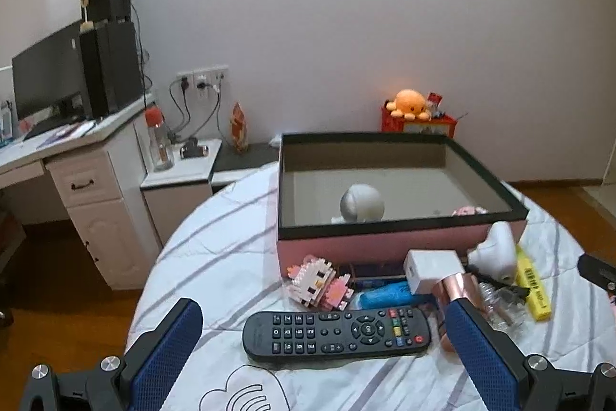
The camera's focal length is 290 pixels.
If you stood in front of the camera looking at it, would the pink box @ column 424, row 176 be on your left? Yes.
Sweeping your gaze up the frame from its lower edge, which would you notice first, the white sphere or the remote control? The remote control.
